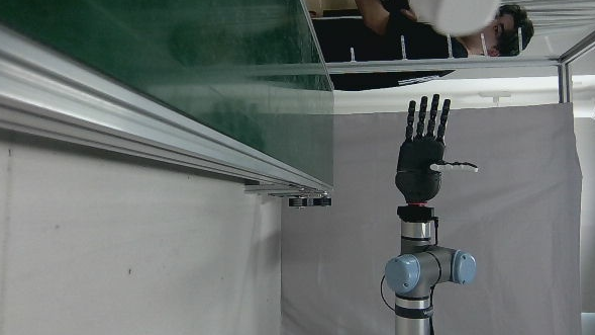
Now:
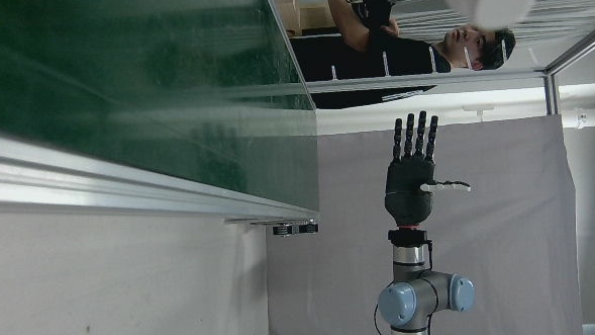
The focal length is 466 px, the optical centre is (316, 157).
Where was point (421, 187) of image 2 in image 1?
[431, 167]
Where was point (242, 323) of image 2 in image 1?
[257, 287]
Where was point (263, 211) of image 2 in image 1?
[285, 175]
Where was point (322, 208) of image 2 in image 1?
[336, 184]
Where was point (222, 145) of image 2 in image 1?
[257, 113]
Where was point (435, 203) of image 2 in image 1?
[444, 183]
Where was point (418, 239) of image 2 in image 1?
[426, 215]
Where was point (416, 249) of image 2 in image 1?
[423, 225]
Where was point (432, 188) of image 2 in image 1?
[441, 168]
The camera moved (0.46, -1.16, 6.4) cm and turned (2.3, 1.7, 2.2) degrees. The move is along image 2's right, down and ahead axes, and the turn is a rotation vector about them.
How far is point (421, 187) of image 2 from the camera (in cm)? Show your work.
Match in image 1: (431, 167)
Lens distortion: small
With the camera's turn undone = (431, 167) rotated by (-2.3, -1.7, -2.2) degrees = (417, 181)
Shift in y = 181 - 187 = -6 px, too small to triangulate
Depth ≈ 108.4 cm
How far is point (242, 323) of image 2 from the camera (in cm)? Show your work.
Match in image 1: (257, 287)
Lens distortion: small
With the camera's turn undone = (257, 287) rotated by (-2.3, -1.7, -2.2) degrees = (248, 310)
Shift in y = 310 - 323 = -13 px
Pixels from centre = 310 - 157 = 153 px
Depth = (focal length × move down - pixels from centre × move ahead) / shift = (466 × (-1.16) - 153 × 6.4) / (-13) = (-540.56 - 979.2) / (-13) = -1519.76 / (-13) = 116.9 cm
